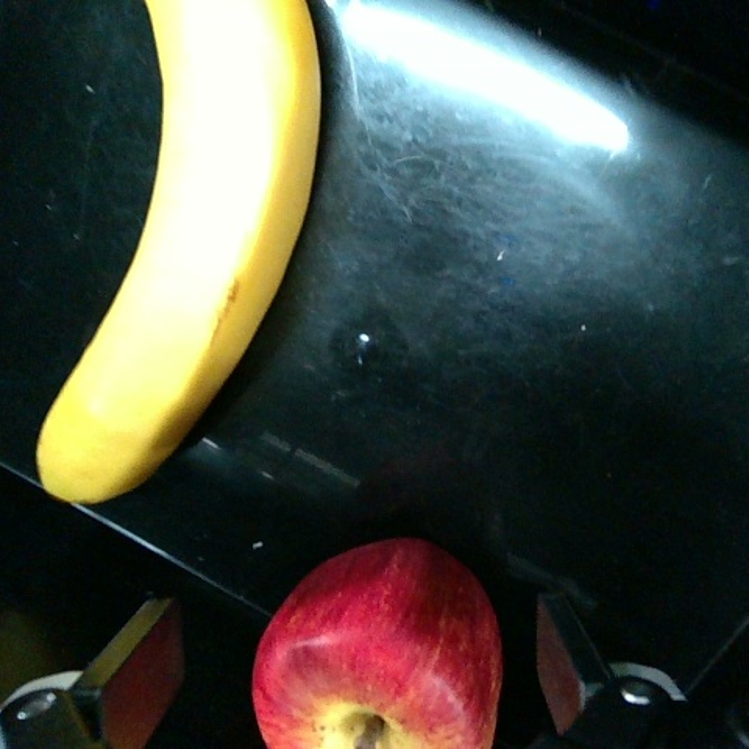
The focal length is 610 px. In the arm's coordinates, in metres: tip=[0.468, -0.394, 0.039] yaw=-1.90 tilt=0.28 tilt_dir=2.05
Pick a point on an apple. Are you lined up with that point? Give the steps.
Apple: at (378, 643)
Spot straight below the gripper: (363, 609)
Error right in the picture: about 0.007 m
Error up in the picture: about 0.001 m
Picture right, in the arm's axes = (cos(yaw), sin(yaw)) = (cos(-1.90), sin(-1.90)) = (-0.323, -0.946)
Picture up, in the arm's axes = (-sin(yaw), cos(yaw)) = (0.946, -0.323)
Move = error right * picture right + error up * picture up = 0.007 * (-0.323, -0.946) + 0.001 * (0.946, -0.323) = (-0.001, -0.007) m
Target = tip + move = (0.468, -0.394) + (-0.001, -0.007) = (0.467, -0.401) m
Distance to move = sqrt((-0.001)^2 + (-0.007)^2) = 0.007 m
Lined up (within 0.02 m)? 0.007 < 0.02, so yes
